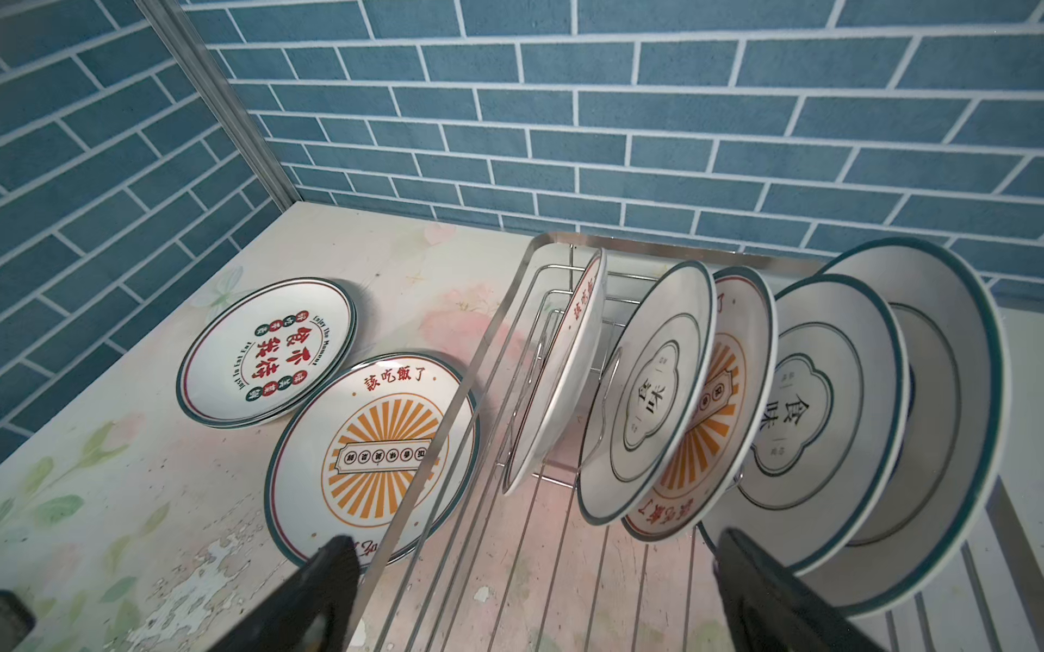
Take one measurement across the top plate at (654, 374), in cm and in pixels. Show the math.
Real span ~ 16.8 cm
Edge pixels: (605, 524), (691, 261)
Apparent span = sqrt((691 - 605)**2 + (524 - 261)**2) = 277 px
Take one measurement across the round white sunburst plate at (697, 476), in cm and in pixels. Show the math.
Real span ~ 14.5 cm
Edge pixels: (666, 538), (763, 280)
Apparent span = sqrt((763 - 666)**2 + (538 - 280)**2) = 276 px
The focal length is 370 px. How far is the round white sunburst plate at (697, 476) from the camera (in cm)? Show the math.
Distance = focal length * real span / apparent span = 370 * 14.5 / 276 = 19.4 cm
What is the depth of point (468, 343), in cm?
43.6
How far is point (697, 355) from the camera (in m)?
0.22
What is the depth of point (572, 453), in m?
0.34
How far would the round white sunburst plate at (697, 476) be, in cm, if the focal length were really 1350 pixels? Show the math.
Distance = focal length * real span / apparent span = 1350 * 14.5 / 276 = 70.9 cm
